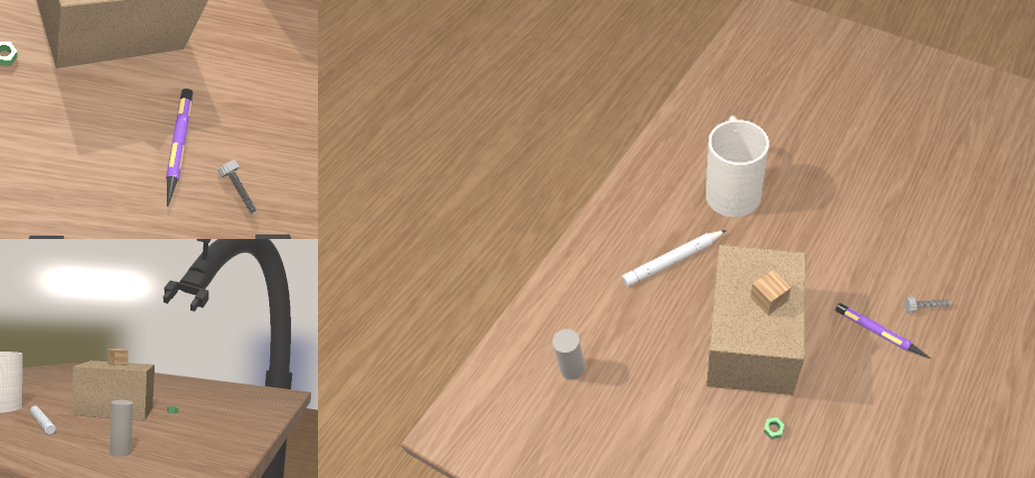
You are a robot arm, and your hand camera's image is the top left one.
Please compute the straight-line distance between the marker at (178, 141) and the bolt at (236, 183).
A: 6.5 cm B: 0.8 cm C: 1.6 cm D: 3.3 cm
A
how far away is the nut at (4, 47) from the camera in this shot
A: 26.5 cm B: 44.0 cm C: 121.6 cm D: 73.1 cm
B
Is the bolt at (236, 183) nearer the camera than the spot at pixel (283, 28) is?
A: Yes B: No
A
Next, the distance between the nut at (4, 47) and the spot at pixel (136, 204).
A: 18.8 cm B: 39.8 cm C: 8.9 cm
A
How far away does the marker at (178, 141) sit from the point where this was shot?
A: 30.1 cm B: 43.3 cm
B
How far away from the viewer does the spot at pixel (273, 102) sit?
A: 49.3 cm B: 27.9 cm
A
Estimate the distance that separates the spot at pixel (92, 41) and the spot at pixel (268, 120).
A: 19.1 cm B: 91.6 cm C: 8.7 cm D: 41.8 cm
A
